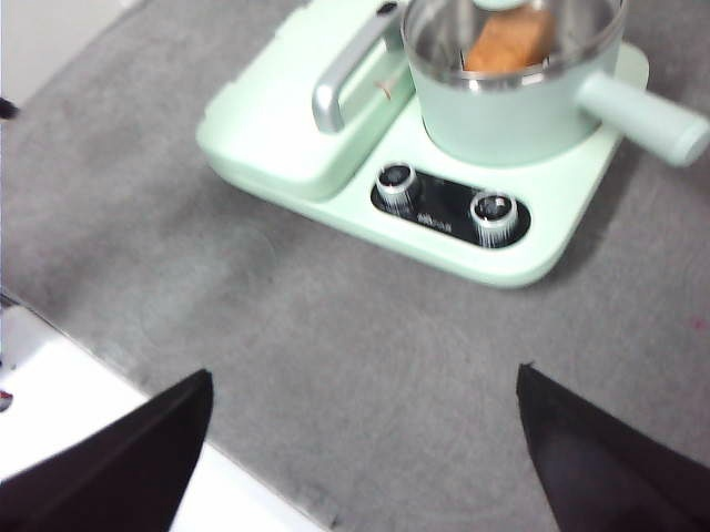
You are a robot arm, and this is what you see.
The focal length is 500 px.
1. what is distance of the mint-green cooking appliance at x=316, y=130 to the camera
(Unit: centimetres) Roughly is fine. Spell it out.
Forty-four centimetres
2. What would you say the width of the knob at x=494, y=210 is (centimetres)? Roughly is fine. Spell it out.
Three centimetres
